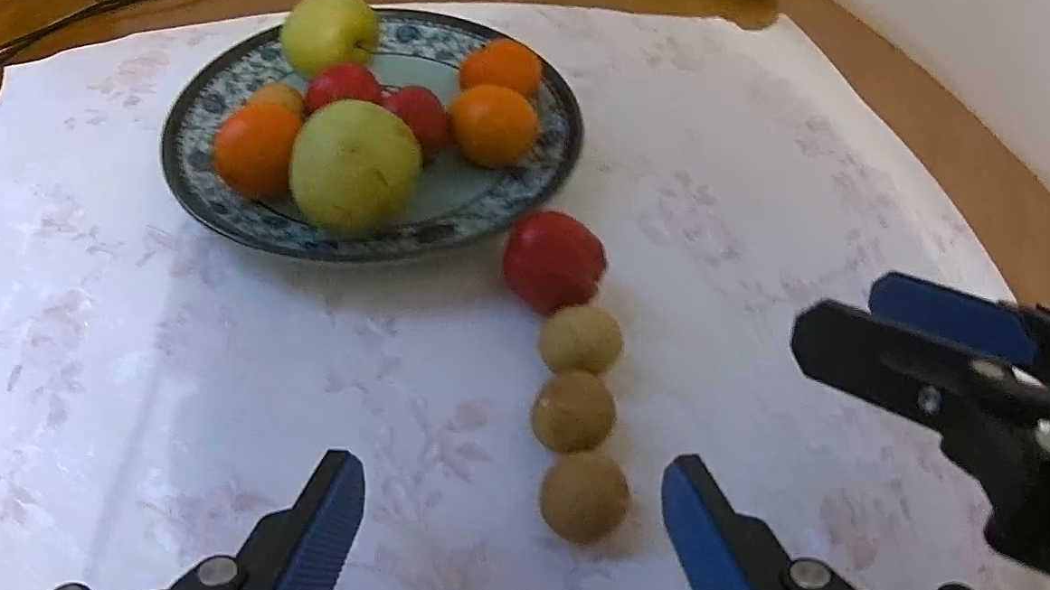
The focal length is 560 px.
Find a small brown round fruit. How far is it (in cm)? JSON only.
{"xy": [585, 501], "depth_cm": 13.2}
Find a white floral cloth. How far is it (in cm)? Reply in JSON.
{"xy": [98, 387], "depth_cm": 14.2}
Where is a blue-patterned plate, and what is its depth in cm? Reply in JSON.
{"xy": [459, 203], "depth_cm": 20.1}
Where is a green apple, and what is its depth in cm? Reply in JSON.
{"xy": [329, 28], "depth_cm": 20.6}
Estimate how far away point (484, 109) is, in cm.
19.7
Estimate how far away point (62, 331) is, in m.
0.148
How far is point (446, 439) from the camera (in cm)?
15.7
